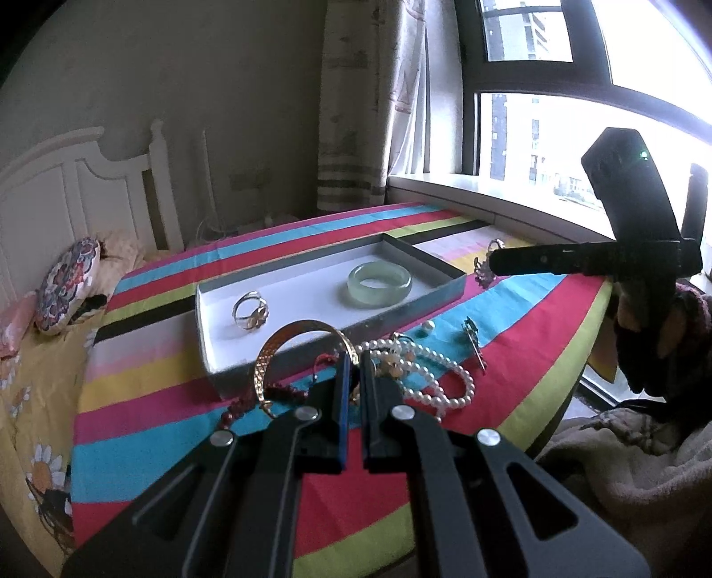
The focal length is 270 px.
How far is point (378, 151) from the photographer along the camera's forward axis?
2.567ft

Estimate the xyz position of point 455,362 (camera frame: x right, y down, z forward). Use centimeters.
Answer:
(8.7, 6.1, 22.1)

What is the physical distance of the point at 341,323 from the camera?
28.9 centimetres

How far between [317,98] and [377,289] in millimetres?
1168

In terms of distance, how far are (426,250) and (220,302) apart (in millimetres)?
337

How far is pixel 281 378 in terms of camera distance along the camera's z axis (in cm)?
22.4

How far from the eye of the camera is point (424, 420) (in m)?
0.073

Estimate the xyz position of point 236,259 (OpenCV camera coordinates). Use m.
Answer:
(-0.211, -0.058, 0.457)

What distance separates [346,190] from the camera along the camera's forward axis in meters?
0.992

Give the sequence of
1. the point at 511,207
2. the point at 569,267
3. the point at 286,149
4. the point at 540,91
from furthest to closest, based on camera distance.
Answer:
the point at 286,149
the point at 540,91
the point at 511,207
the point at 569,267

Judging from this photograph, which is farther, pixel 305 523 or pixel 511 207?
pixel 511 207

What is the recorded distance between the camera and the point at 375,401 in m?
0.086

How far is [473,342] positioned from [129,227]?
50.20 inches

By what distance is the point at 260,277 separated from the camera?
355mm

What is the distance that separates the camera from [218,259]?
1.522 ft

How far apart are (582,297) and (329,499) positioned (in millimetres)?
425

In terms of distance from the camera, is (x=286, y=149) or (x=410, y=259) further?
(x=286, y=149)
